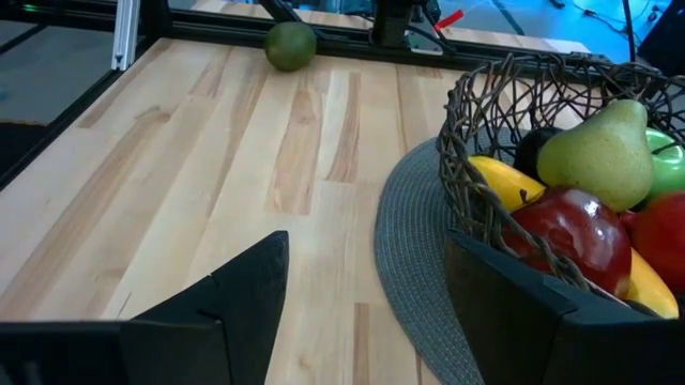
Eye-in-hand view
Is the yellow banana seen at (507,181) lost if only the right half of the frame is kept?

no

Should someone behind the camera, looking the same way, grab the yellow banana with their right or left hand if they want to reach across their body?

left

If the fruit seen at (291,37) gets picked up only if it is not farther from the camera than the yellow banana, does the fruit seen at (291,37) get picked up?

no

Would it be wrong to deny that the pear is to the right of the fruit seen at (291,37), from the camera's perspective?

yes

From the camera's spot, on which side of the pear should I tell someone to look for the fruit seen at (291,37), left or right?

left

